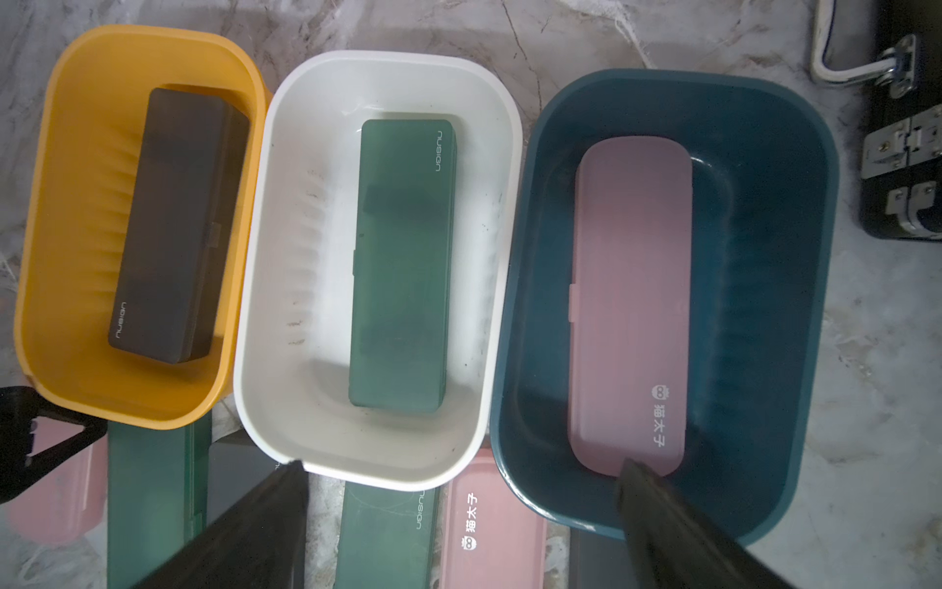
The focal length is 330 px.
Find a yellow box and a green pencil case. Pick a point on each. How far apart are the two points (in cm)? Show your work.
Yellow box: pixel (122, 60), depth ≈ 24.0 cm
Green pencil case: pixel (407, 150), depth ≈ 23.6 cm
Gap across the image ≈ 21.7 cm
Depth gap = 24.0 - 23.6 = 0.4 cm
Straight-line distance = √(gap across the image² + depth gap²) = √(21.7² + 0.4²) = 21.7 cm
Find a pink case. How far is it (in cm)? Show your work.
Location: (629, 291)
Edge pixels: (570, 304), (689, 308)
Span in pixels = √((689 - 570)² + (308 - 304)²) = 119 px
Physical span ≈ 7.7 cm
Depth = focal length × physical span / span in pixels = 330 × 7.7 / 119 = 21.4 cm
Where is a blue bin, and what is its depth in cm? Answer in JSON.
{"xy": [753, 136], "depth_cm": 20.1}
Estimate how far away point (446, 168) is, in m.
0.232
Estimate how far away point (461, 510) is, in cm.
24.0
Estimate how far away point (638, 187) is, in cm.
22.2
